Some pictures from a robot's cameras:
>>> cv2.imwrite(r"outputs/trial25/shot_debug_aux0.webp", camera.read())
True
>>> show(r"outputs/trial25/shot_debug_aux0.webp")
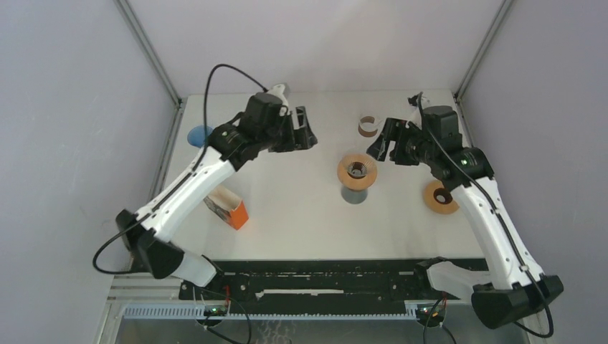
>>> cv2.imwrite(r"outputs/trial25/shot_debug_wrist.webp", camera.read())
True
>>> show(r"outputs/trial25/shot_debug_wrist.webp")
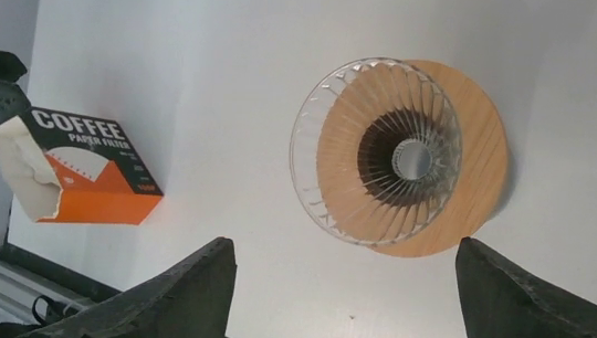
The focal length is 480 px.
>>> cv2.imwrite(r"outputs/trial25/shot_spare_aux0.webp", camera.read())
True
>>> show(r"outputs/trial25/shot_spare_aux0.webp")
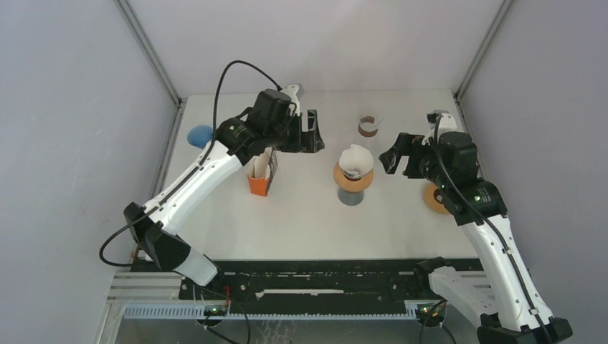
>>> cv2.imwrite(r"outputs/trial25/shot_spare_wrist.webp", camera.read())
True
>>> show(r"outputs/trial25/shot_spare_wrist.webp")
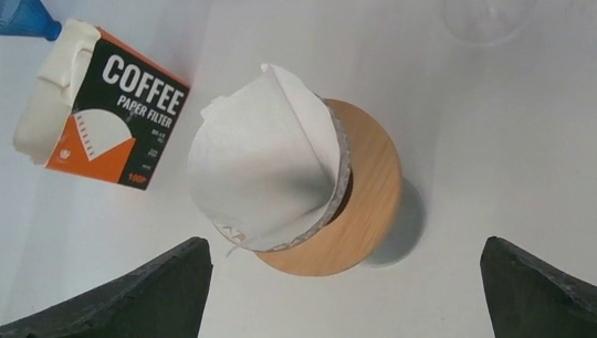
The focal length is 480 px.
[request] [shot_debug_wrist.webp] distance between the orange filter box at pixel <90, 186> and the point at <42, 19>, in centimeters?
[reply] 36.7
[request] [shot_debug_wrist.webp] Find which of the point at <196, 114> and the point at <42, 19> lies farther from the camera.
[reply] point at <42, 19>
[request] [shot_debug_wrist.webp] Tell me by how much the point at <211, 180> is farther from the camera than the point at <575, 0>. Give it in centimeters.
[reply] 19.5
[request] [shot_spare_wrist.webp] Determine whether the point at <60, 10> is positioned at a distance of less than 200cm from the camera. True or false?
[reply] True.
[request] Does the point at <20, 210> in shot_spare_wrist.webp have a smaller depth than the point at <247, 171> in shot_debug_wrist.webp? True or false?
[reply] False.
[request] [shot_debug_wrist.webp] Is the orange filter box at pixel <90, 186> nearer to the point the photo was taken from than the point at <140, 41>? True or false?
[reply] True.
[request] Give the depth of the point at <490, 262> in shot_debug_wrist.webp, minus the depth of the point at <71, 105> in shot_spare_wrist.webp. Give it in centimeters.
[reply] -35.2
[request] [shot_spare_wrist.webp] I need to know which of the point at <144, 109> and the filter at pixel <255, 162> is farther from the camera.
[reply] point at <144, 109>
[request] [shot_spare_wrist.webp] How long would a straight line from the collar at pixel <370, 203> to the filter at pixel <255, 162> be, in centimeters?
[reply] 7.5
